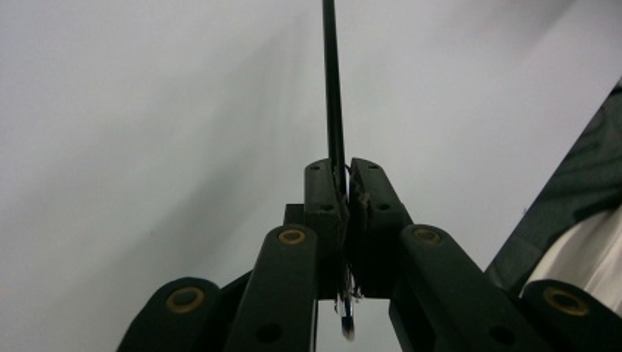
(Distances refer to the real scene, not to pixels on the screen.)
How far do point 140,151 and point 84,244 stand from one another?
0.062 m

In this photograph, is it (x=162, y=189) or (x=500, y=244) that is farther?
(x=500, y=244)

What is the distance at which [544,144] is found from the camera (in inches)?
9.38

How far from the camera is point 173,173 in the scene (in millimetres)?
195

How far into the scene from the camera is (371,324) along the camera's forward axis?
202 mm

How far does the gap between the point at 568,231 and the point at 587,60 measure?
14.2 cm

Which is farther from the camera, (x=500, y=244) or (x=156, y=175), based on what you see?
(x=500, y=244)

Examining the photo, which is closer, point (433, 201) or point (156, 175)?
point (156, 175)

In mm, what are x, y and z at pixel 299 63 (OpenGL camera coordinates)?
(-8, 77, -217)

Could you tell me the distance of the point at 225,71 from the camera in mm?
209

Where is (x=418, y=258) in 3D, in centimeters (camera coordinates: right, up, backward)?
(2.1, -1.6, -6.3)

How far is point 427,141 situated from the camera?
22.4cm

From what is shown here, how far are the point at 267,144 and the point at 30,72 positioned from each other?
14.8cm

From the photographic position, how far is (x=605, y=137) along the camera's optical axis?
11.63 inches

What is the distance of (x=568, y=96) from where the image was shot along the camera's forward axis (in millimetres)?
247

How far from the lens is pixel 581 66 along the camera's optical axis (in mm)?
253

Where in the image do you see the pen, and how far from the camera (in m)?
[332,88], 0.116 m

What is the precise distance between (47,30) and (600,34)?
1.331 ft
